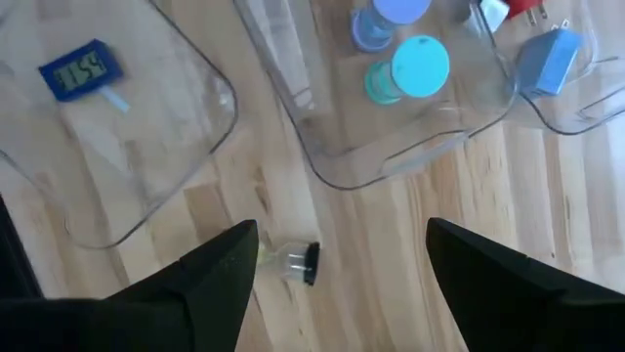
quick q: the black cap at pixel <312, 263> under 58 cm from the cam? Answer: yes
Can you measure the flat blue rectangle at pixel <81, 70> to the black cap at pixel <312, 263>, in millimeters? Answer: 294
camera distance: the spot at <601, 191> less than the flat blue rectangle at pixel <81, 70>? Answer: no
